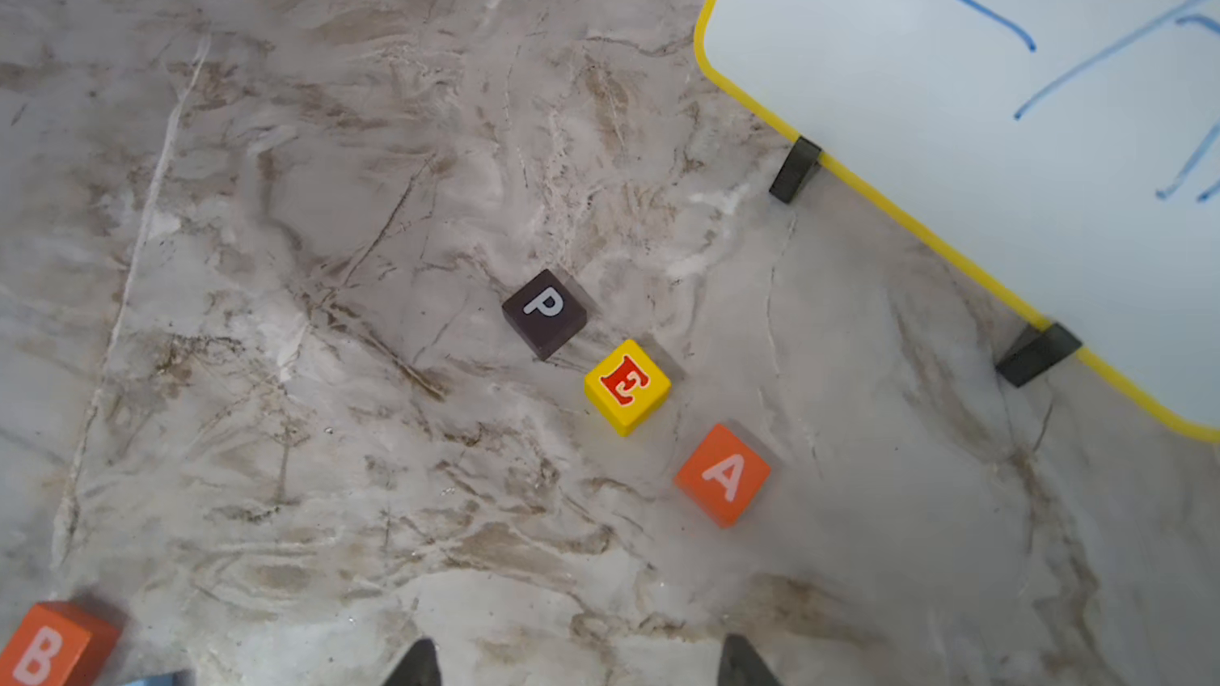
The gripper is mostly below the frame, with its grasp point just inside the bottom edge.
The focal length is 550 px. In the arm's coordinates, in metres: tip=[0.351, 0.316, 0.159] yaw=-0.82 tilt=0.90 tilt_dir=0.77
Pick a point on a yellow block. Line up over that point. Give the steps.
Yellow block: at (626, 384)
Going straight down, the gripper lands at: (587, 644)
Error right in the image ~ 0.017 m
Error up in the image ~ 0.098 m
Image right, in the arm's axes = (cos(yaw), sin(yaw)) = (cos(-0.82), sin(-0.82)) = (0.682, -0.731)
Image up, in the arm's axes = (-sin(yaw), cos(yaw)) = (0.731, 0.682)
Move = error right * image right + error up * image up = 0.017 * (0.682, -0.731) + 0.098 * (0.731, 0.682) = (0.083, 0.054) m
Target = tip + move = (0.351, 0.316) + (0.083, 0.054) = (0.434, 0.370) m
Length of the move = sqrt(0.083**2 + 0.054**2) = 0.099 m
Lined up already (within 0.02 m)? 0.099 >= 0.02, so no
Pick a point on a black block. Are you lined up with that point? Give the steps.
Black block: at (545, 313)
Going straight down, the gripper lands at: (587, 644)
Error right in the image ~ -0.020 m
Error up in the image ~ 0.132 m
Image right, in the arm's axes = (cos(yaw), sin(yaw)) = (cos(-0.82), sin(-0.82)) = (0.682, -0.731)
Image up, in the arm's axes = (-sin(yaw), cos(yaw)) = (0.731, 0.682)
Move = error right * image right + error up * image up = -0.020 * (0.682, -0.731) + 0.132 * (0.731, 0.682) = (0.083, 0.105) m
Target = tip + move = (0.351, 0.316) + (0.083, 0.105) = (0.434, 0.421) m
Length of the move = sqrt(0.083**2 + 0.105**2) = 0.134 m
Lined up (within 0.02 m)? 0.134 >= 0.02, so no
